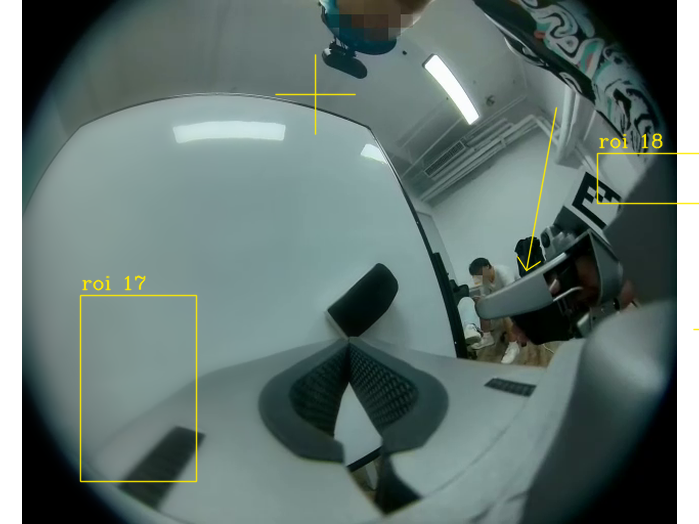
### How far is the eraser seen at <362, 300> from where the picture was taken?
The eraser seen at <362, 300> sits about 0.19 meters away.

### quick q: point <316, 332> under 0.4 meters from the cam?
Yes.

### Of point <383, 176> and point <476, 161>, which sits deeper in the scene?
Point <476, 161>, it's more distant.

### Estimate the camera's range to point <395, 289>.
About 0.22 meters from the camera.

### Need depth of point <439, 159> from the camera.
About 2.56 meters.

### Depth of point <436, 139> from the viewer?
Maybe 2.38 meters.

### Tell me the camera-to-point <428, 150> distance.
It's about 2.55 meters away.

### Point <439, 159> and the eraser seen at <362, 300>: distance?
It's about 3.67 meters.

